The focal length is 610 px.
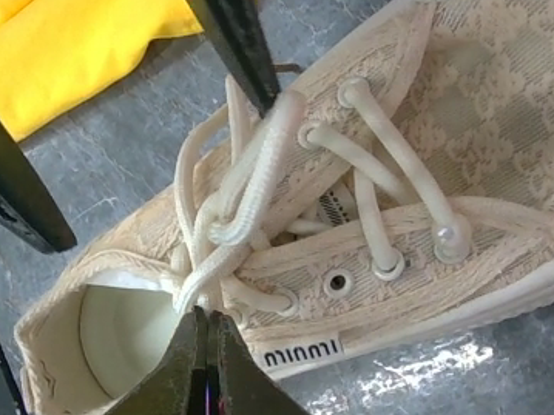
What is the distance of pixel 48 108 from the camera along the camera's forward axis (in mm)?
285

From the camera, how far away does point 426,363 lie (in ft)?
0.720

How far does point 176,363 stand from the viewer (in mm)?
108

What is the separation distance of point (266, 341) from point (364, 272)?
0.115 ft

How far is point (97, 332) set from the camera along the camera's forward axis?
0.237 m

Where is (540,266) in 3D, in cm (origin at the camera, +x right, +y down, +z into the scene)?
(6.7, 1.5, 16.1)

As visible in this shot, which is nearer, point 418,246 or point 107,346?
point 418,246

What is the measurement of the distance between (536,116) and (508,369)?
8.9 cm

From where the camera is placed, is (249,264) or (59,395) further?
(59,395)

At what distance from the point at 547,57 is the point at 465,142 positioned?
0.098 ft

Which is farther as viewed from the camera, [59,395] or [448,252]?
[59,395]

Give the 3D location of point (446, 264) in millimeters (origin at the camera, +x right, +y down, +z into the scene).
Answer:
(44, 15, 163)

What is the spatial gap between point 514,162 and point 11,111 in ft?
0.761

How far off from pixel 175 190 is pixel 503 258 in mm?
90

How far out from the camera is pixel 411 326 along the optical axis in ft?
0.579

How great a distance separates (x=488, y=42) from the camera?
16.6 centimetres

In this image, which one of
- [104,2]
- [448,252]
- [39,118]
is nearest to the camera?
[448,252]

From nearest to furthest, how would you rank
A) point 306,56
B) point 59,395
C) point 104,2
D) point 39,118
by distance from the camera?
point 59,395, point 306,56, point 104,2, point 39,118

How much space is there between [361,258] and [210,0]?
0.286 ft

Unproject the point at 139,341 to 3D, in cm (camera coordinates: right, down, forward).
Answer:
(-5.4, 5.3, 23.1)

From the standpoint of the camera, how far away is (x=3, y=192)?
0.103 metres

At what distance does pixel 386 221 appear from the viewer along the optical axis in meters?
0.162

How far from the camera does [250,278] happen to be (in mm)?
168
